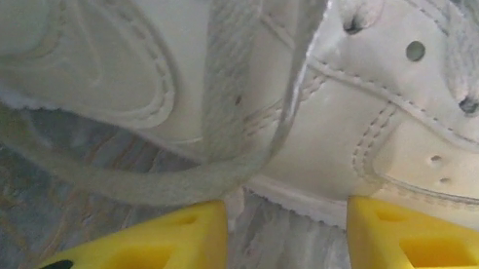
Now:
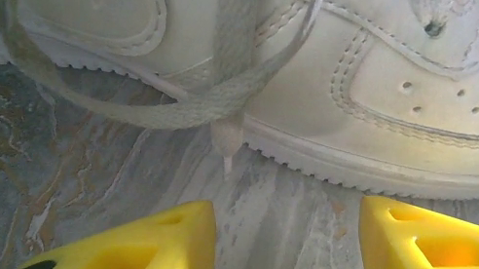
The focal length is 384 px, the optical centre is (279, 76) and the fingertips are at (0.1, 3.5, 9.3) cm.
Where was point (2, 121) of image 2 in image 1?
out of view
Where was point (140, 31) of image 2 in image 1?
[145, 106]
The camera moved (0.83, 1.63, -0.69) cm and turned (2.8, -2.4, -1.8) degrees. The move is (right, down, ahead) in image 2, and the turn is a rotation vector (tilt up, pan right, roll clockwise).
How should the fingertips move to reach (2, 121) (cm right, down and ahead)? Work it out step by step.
In image 1: out of view, so can't triangulate
Depth ≈ 12.1 cm
Right of the camera ≈ -8.9 cm
Down from the camera ≈ 1.4 cm
From the fingertips = (right, down, depth) - fingertips = (-8.9, 1.4, 12.1) - (0.1, 3.5, 9.3) = (-9.0, -2.1, 2.8) cm
Is that point where the fingertips would close? no
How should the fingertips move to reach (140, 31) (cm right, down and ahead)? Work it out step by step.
In image 1: (145, 106)
Lens distortion: small
Without the rotation = (145, 106) rotated by (-2.8, 2.4, 1.8) degrees = (161, 120)
Disparity in y = 120 - 31 = 89 px
Pixels from centre = 120 - 76 = 44 px
Depth = (focal length · move down - pixels from centre · move ahead) / disparity = (384 · 1.63 - 44 · (-0.69)) / 89 = (625.92 - (-30.36)) / 89 = 656.28 / 89 = 7.4 cm
Right of the camera = (x - centre x) · depth / focal length = (140 - 279) · 7.4 / 384 = -2.7 cm
Down from the camera = (y - centre y) · depth / focal length = (31 - 76) · 7.4 / 384 = -0.9 cm
From the fingertips = (right, down, depth) - fingertips = (-2.7, -0.9, 7.4) - (0.1, 3.5, 9.3) = (-2.8, -4.4, -1.9) cm
Is that point where the fingertips would close? no
